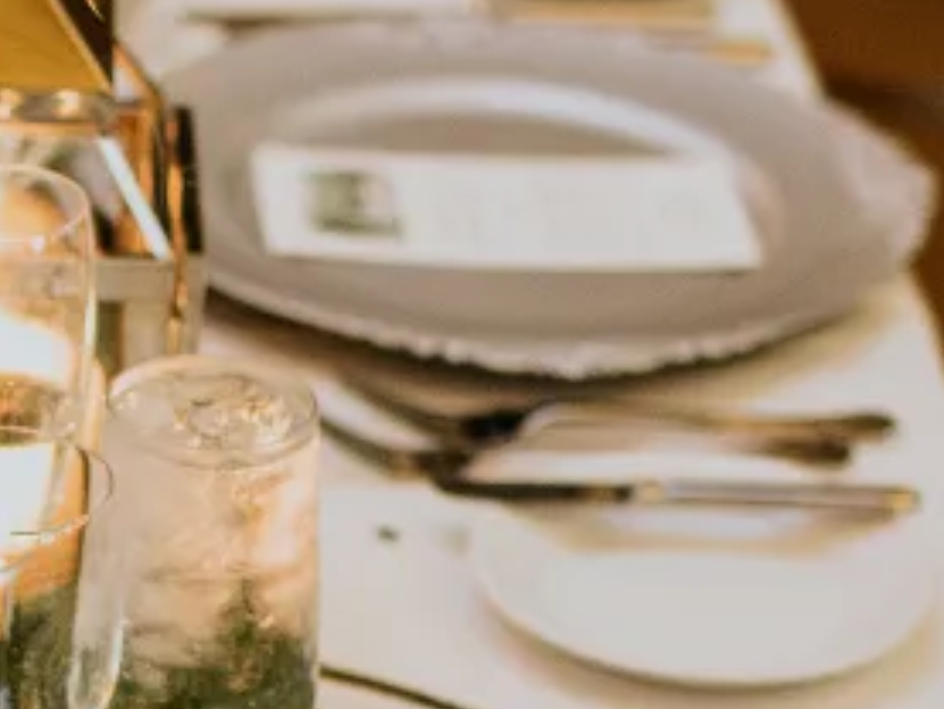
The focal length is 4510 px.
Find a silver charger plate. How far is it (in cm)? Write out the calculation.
Pixel: (533, 114)
Opposite edges: (199, 148), (921, 236)
Size in pixels = sqrt((921 - 199)^2 + (236 - 148)^2) = 727 px
Actual size ≈ 29.2 cm
Distance from the camera = focal length * actual size / size in pixels = 4510 * 29.2 / 727 = 181.1 cm
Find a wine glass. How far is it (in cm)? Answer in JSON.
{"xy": [212, 622], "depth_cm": 128.6}
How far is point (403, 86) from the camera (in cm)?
187.9
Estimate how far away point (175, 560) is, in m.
1.281
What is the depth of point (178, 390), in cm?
130.0
